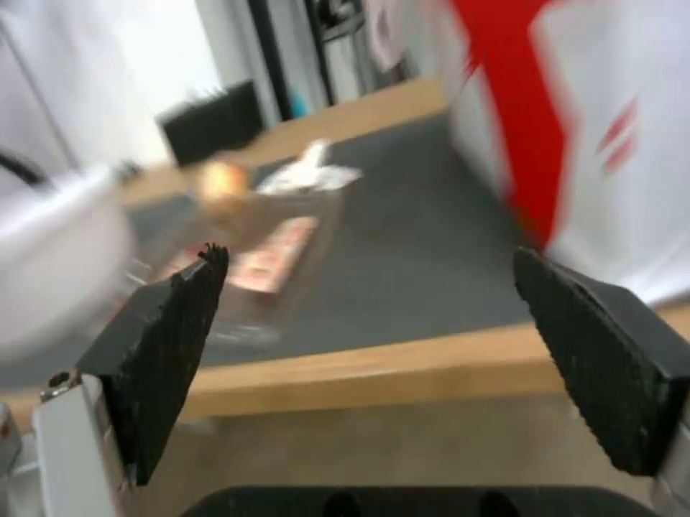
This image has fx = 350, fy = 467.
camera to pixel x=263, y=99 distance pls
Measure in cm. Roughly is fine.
108
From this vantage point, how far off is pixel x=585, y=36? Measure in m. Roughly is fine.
0.16
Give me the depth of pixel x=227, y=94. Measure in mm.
775
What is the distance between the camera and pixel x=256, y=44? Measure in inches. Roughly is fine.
43
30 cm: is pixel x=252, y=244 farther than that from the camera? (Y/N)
Y
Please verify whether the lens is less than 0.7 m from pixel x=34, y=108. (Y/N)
N
